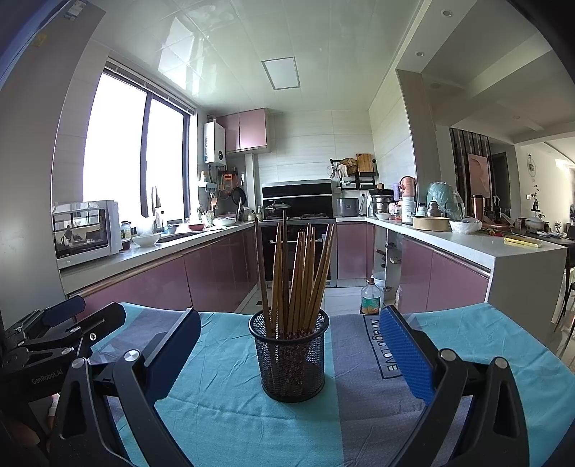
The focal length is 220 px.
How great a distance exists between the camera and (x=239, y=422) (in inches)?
7.27

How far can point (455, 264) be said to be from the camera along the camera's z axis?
0.65 meters

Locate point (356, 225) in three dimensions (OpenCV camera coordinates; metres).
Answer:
(0.730, -0.254, 2.330)

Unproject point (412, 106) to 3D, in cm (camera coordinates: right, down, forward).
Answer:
(106.7, -124.2, 140.4)

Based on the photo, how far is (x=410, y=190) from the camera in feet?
5.12

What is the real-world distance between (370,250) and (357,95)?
1916 mm

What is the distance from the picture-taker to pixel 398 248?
5.078ft

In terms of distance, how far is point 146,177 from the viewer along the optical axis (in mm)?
1607

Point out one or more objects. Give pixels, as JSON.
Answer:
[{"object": "mesh cup", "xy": [289, 355]}]

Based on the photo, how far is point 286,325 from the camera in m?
0.26

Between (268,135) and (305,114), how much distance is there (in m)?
0.65

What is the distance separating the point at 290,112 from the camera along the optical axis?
2.71m

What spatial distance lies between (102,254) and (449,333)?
1.19m

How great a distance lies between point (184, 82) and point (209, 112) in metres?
0.85

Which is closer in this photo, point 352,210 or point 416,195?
point 416,195

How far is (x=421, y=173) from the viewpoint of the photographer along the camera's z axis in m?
1.52

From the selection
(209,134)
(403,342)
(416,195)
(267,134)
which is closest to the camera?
(403,342)

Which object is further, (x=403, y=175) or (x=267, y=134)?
(x=267, y=134)
